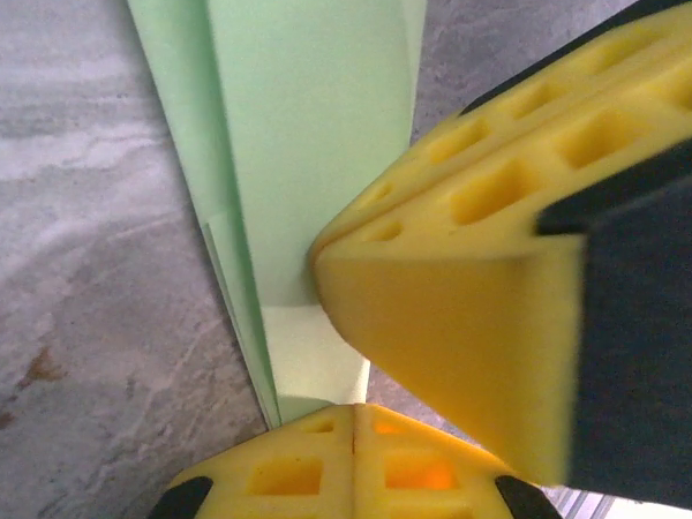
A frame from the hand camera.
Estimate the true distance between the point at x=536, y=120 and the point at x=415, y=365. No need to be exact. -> 4 cm
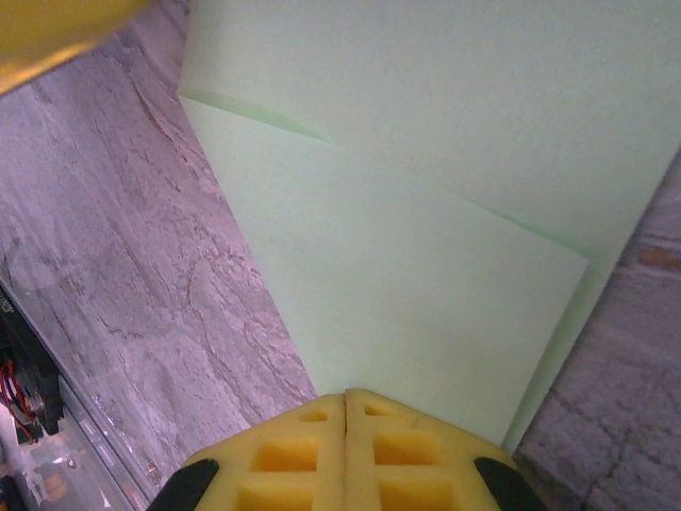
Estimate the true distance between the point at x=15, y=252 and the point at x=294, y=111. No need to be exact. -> 29 cm
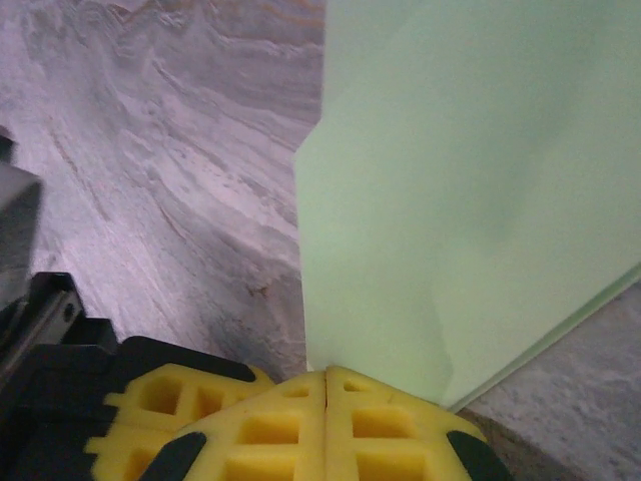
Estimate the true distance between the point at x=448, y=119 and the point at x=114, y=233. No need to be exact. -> 21 cm
